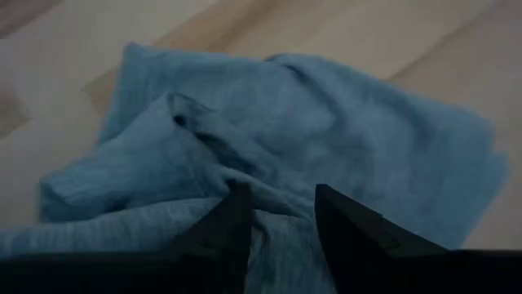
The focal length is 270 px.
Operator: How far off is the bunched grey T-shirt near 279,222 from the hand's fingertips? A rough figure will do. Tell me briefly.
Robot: The distance separating the bunched grey T-shirt near 279,222 from the fingertips is 2 cm.
